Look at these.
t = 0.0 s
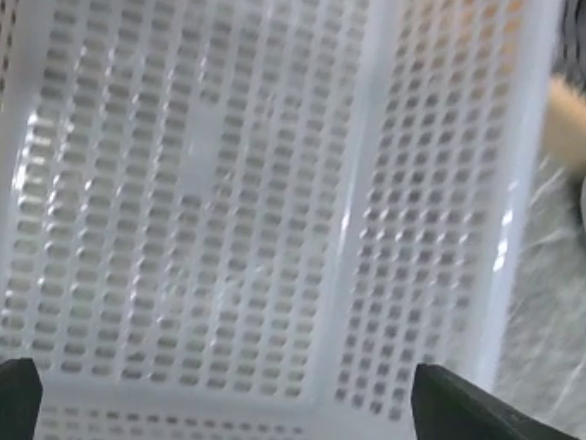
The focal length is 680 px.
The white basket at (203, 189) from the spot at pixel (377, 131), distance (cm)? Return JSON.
{"result_cm": 10.3}
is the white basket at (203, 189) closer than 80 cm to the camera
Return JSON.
{"result": true}
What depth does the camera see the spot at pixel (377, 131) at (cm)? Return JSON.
{"result_cm": 39.0}
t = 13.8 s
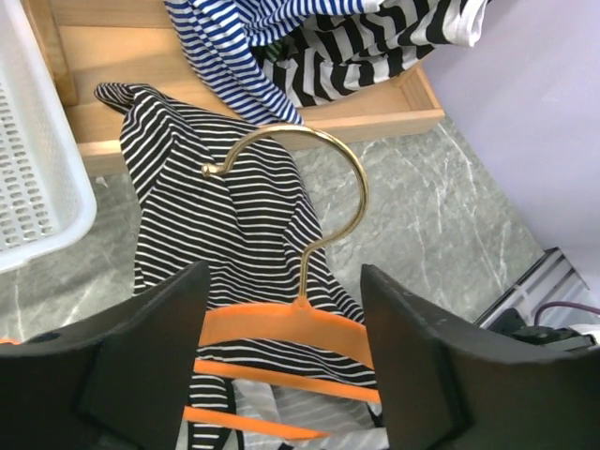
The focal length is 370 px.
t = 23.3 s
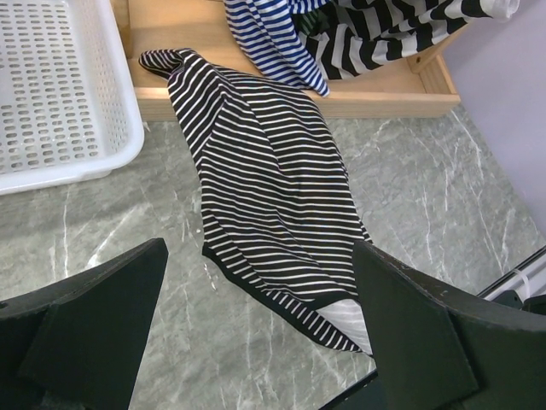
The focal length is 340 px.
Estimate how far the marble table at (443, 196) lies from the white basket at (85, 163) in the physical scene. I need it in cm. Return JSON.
{"result_cm": 53.8}
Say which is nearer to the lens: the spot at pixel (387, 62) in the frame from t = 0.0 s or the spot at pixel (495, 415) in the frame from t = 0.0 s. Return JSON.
{"result": "spot at pixel (495, 415) in the frame from t = 0.0 s"}
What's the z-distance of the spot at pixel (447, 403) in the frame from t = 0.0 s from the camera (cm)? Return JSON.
{"result_cm": 12.1}
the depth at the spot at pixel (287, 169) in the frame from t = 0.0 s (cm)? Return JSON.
{"result_cm": 39.0}
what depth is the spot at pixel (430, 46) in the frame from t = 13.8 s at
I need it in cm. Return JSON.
{"result_cm": 38.6}
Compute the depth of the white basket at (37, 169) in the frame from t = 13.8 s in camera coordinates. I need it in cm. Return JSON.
{"result_cm": 40.4}
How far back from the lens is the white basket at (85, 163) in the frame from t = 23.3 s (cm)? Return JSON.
{"result_cm": 30.0}
